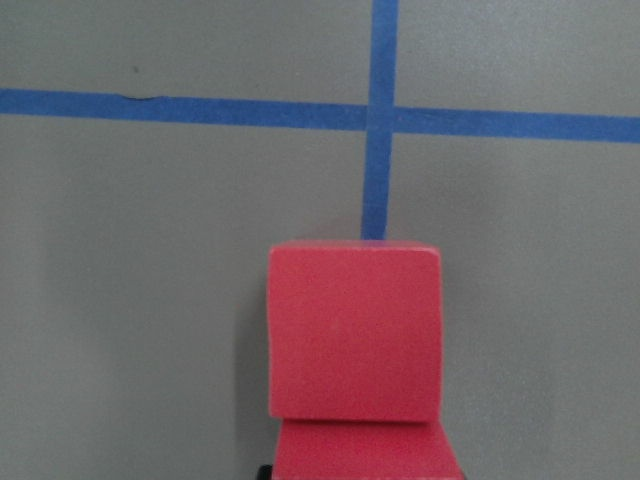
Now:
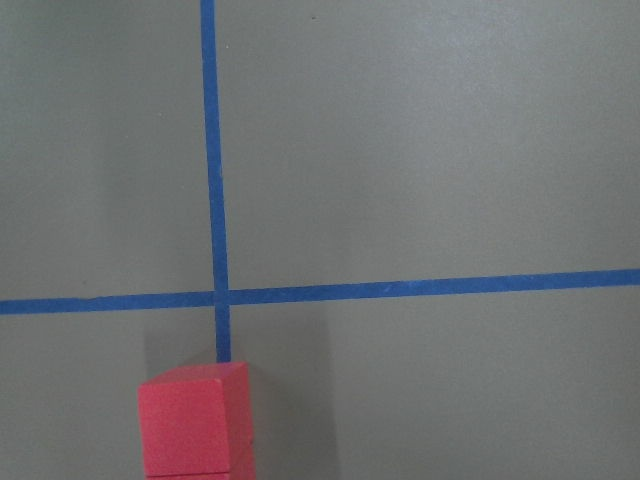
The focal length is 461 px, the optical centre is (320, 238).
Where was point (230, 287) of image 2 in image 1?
[396, 102]
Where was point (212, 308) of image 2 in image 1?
[363, 134]
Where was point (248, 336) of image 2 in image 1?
[420, 188]
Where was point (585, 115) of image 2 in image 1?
out of view
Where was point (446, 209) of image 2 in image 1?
out of view
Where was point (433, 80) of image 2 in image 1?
out of view
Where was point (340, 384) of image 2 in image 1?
[567, 280]
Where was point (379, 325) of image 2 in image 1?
out of view
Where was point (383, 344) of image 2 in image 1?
out of view
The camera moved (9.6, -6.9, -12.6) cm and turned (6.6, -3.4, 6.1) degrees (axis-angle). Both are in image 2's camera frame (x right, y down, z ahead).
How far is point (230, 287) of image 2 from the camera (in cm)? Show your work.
Same point in image 1: (396, 102)
Lens distortion: small
Without the rotation = (396, 102) rotated by (-6.6, 3.4, -6.1) degrees = (410, 148)
Disparity in x = 410 − 230 = 180 px
Pixels from centre = 410 − 320 = 90 px
Depth = (focal length × move right − pixels from centre × move ahead) ÷ disparity = (461 × 9.6 − 90 × (-12.6)) ÷ 180 = (4425.6 − (-1134)) ÷ 180 = 5559.6 ÷ 180 = 30.9 cm
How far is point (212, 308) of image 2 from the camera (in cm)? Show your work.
Same point in image 1: (363, 134)
Lens distortion: small
Without the rotation = (363, 134) rotated by (-6.6, 3.4, -6.1) degrees = (381, 183)
Disparity in x = 381 − 212 = 169 px
Pixels from centre = 381 − 320 = 61 px
Depth = (focal length × move right − pixels from centre × move ahead) ÷ disparity = (461 × 9.6 − 61 × (-12.6)) ÷ 169 = (4425.6 − (-768.6)) ÷ 169 = 5194.2 ÷ 169 = 30.7 cm
